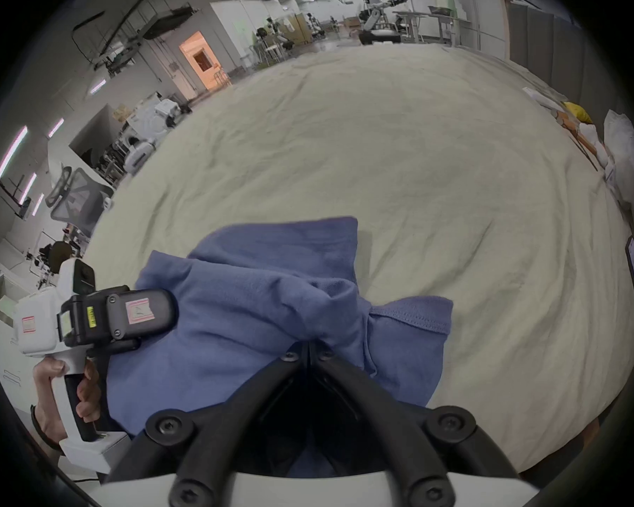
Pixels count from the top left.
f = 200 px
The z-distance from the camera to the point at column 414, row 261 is 12.6 cm.
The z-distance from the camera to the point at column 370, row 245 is 14.0 cm.
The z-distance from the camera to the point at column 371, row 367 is 10.0 cm.
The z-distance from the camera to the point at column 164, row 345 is 12.5 cm.
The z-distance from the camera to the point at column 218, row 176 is 24.8 cm.
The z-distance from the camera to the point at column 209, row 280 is 13.0 cm.
